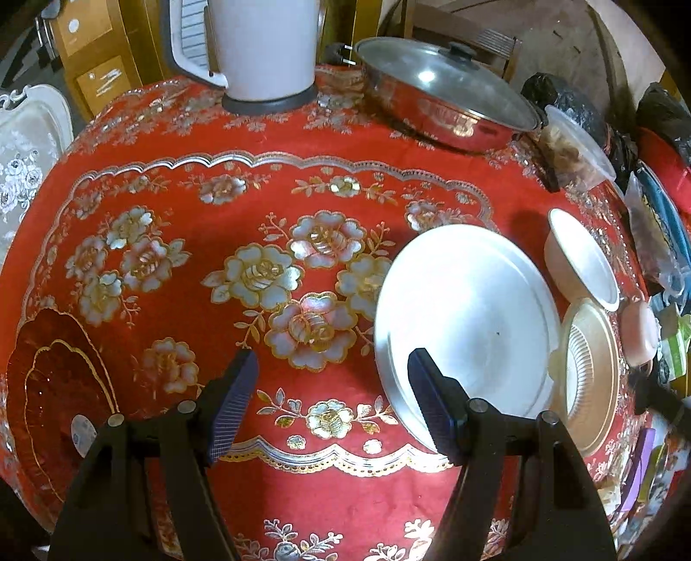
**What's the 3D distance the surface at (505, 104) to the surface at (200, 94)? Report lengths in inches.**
18.8 inches.

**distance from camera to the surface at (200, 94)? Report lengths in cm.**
31.4 centimeters.

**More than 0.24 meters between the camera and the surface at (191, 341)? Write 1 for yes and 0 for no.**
0

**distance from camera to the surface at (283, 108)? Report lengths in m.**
0.285 meters.

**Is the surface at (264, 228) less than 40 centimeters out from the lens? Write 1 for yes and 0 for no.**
1

